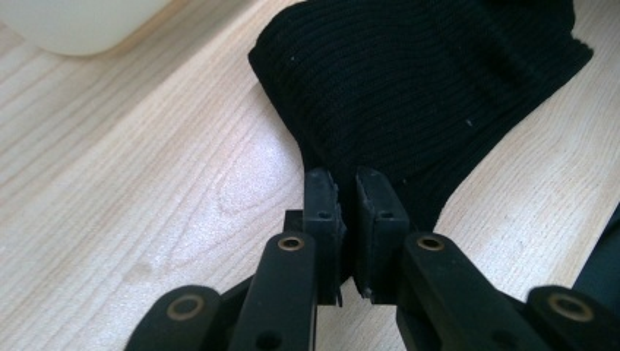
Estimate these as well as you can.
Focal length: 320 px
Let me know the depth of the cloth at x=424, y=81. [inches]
4.6

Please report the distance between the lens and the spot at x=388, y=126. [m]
0.104

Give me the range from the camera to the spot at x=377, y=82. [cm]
10.5

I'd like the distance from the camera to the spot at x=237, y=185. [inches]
5.0

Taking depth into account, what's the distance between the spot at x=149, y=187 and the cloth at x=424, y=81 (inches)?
4.4

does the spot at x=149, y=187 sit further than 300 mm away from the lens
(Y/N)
N.

